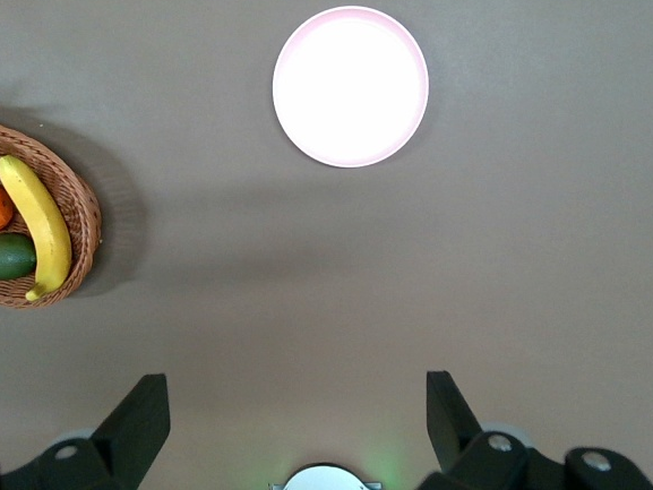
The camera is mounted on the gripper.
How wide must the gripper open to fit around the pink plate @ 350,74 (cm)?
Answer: Roughly 19.7 centimetres.
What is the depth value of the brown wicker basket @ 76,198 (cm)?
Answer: Roughly 55.7 centimetres.
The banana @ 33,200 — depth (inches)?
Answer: Roughly 22.7 inches.
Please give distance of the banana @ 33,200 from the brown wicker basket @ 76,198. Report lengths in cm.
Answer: Roughly 7.3 centimetres.
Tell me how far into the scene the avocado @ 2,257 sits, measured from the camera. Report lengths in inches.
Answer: Roughly 23.1 inches.
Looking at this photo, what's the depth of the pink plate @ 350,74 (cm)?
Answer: Roughly 56.2 centimetres.
